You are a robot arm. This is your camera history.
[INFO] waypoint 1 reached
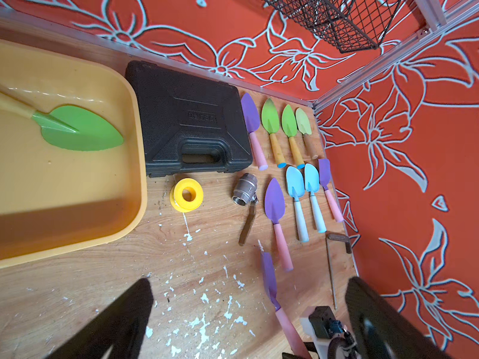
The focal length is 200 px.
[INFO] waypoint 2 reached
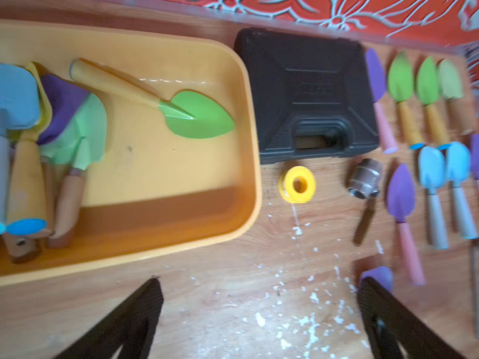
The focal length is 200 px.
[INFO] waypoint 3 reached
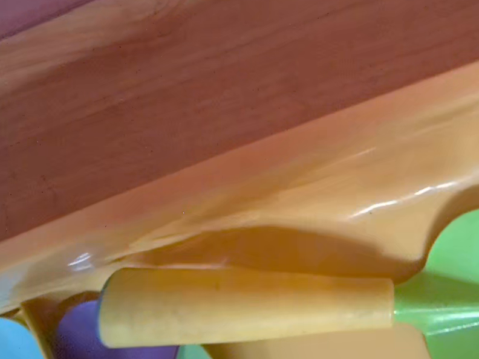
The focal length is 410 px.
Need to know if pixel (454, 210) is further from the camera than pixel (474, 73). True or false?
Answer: true
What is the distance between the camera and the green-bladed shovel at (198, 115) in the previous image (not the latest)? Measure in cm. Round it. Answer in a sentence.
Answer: The green-bladed shovel at (198, 115) in the previous image (not the latest) has a depth from the camera of 32 cm.
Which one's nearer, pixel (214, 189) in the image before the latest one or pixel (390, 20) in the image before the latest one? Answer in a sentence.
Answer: Checking pixel (214, 189) in the image before the latest one against pixel (390, 20) in the image before the latest one, the one with less depth is pixel (214, 189) in the image before the latest one.
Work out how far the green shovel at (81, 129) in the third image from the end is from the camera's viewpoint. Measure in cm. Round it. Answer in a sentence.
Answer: Relative to the camera, the green shovel at (81, 129) in the third image from the end sits at a depth of 33 cm.
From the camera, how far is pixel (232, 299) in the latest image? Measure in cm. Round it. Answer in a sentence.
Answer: The distance from the camera to pixel (232, 299) in the latest image is 15 cm.
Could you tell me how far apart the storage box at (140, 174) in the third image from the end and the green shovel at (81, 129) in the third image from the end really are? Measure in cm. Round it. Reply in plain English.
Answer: Straight-line distance, the storage box at (140, 174) in the third image from the end to the green shovel at (81, 129) in the third image from the end: 13 cm.
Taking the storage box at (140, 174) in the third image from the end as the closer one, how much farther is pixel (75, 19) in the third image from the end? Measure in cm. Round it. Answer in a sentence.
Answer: Taking the storage box at (140, 174) in the third image from the end as the reference, pixel (75, 19) in the third image from the end is farther away by 7 cm.
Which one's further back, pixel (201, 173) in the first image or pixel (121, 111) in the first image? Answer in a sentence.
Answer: For pixel (201, 173) in the first image versus pixel (121, 111) in the first image, the deeper object is pixel (201, 173) in the first image.
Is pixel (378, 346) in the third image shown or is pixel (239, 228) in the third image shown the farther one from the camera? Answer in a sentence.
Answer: Comparing how far pixel (378, 346) in the third image shown and pixel (239, 228) in the third image shown are from the camera, the farther is pixel (239, 228) in the third image shown.
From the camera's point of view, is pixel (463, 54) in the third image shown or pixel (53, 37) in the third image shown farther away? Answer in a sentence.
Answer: When pixel (53, 37) in the third image shown and pixel (463, 54) in the third image shown are compared by camera distance, the farther is pixel (53, 37) in the third image shown.
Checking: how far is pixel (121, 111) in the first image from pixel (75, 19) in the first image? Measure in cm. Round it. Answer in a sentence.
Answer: Taking depth into account, pixel (121, 111) in the first image and pixel (75, 19) in the first image are 19 cm apart.
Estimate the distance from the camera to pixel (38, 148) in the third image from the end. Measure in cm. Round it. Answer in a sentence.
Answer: The distance between the lens and pixel (38, 148) in the third image from the end is 30 cm.
